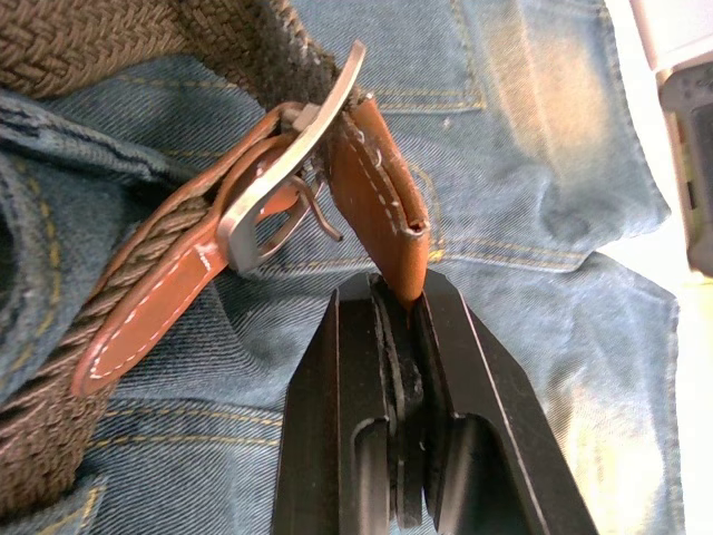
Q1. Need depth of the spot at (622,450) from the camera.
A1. 28.0 centimetres

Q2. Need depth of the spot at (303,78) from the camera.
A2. 8.7 centimetres

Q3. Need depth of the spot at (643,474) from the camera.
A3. 29.8 centimetres

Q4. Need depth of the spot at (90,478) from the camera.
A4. 9.4 centimetres

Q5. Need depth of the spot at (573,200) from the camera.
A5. 25.8 centimetres

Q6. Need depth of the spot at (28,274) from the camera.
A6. 5.5 centimetres

